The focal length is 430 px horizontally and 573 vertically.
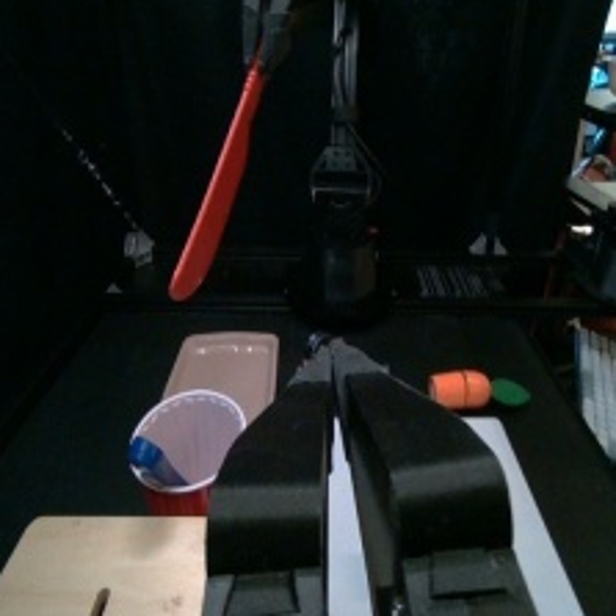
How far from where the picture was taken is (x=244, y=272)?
911 millimetres

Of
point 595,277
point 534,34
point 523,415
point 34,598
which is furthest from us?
point 534,34

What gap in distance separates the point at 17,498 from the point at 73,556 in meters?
0.267

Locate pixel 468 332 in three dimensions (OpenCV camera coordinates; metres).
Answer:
(0.275, 0.032, 0.720)

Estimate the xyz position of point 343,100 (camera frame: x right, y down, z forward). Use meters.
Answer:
(0.058, -0.251, 0.683)

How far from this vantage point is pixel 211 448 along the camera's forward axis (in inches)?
17.38

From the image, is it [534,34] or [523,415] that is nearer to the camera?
[523,415]

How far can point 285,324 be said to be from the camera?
751 millimetres

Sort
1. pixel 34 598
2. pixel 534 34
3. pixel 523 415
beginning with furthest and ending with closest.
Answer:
pixel 534 34
pixel 523 415
pixel 34 598

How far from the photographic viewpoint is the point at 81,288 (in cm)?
76.6

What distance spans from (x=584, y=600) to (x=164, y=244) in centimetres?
88.5

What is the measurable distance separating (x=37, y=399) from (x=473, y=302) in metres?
0.717

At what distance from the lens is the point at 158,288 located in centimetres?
85.3

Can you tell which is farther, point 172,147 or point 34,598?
point 172,147

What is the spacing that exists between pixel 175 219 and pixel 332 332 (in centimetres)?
44.3

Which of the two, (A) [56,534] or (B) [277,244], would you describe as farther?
(B) [277,244]

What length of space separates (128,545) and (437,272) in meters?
0.727

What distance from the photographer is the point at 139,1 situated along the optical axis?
0.798m

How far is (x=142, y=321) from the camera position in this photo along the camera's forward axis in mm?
772

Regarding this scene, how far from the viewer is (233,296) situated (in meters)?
0.810

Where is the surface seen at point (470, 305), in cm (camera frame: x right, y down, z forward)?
(29.9, -0.4, 76.9)

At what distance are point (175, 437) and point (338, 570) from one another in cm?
19.0

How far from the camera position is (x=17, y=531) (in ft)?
1.537
